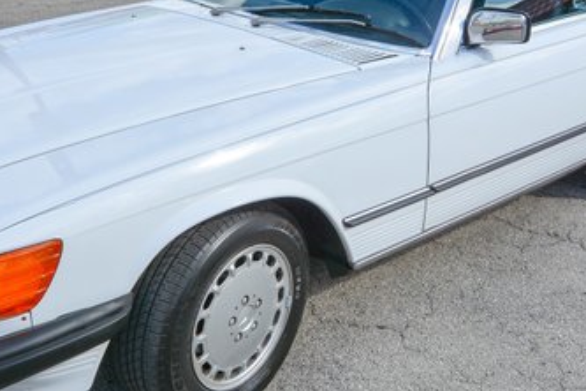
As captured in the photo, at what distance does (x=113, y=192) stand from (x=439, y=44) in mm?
1460

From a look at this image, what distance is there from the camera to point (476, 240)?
4163 millimetres

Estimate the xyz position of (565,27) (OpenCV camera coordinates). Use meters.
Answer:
(1.23, -0.76, 3.82)

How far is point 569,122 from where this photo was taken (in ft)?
12.6

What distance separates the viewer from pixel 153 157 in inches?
98.5

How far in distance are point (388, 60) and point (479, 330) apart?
44.1 inches

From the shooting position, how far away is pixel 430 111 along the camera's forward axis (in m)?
3.15

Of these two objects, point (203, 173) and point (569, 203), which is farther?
point (569, 203)

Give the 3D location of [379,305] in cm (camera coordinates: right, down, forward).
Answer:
(36, 45, 363)

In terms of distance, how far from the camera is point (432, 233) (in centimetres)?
338

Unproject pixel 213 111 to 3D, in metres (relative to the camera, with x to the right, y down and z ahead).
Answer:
(-0.25, -0.27, 2.77)

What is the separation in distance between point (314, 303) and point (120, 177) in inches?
56.1

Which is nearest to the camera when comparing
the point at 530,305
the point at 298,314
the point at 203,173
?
the point at 203,173

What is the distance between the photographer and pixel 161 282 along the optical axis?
2.56m

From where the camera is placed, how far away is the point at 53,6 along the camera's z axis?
9489mm

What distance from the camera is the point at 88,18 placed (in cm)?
399

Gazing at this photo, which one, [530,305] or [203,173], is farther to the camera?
[530,305]

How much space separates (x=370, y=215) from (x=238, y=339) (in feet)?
2.06

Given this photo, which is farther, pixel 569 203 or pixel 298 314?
pixel 569 203

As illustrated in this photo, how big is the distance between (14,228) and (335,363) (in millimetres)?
1404

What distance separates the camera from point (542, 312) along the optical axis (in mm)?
3564

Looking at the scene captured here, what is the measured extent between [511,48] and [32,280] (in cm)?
211

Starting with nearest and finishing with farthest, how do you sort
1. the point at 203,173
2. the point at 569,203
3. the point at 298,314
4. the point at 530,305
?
the point at 203,173 < the point at 298,314 < the point at 530,305 < the point at 569,203
